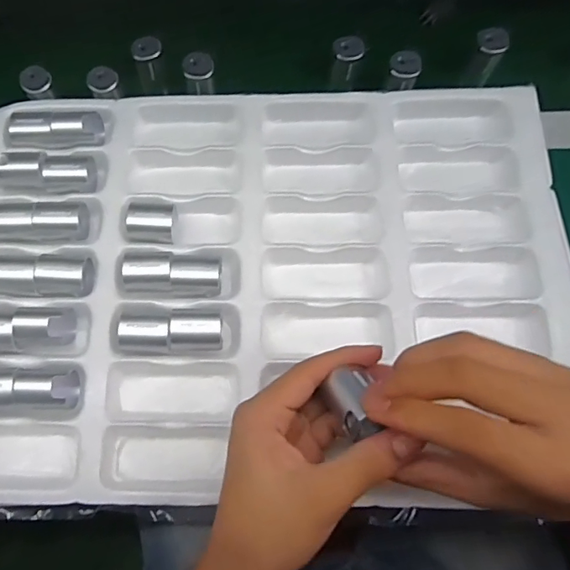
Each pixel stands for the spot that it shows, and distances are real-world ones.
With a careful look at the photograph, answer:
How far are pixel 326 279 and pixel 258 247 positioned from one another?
6.0cm

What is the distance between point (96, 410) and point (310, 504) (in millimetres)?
162

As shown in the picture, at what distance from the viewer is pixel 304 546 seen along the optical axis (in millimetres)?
245

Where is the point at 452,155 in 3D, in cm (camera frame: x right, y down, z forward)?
(13.5, -10.6, 42.4)

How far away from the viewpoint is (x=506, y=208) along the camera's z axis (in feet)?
1.329

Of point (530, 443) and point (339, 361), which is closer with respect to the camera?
point (530, 443)

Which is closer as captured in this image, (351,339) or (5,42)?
(351,339)

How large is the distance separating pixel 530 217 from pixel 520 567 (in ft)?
1.054

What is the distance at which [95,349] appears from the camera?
1.093ft

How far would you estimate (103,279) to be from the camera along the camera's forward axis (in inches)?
13.83

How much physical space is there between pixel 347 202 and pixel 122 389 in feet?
0.739

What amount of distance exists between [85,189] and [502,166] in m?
0.335

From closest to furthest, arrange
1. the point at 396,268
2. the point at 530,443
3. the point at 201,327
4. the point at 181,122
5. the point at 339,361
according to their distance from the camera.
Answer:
1. the point at 530,443
2. the point at 339,361
3. the point at 201,327
4. the point at 396,268
5. the point at 181,122

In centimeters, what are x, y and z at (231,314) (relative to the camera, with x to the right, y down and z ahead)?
(-4.1, 2.2, 35.9)

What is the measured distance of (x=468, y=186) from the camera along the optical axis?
41.6 centimetres

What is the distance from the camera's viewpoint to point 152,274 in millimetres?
345

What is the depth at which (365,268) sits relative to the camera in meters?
0.387

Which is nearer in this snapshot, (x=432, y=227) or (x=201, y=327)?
(x=201, y=327)

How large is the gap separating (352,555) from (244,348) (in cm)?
28.2

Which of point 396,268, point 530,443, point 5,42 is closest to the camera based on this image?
point 530,443

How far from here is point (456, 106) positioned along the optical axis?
1.391 feet

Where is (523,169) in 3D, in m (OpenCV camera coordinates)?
(0.184, -0.090, 0.412)

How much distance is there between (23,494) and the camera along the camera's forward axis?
304 millimetres
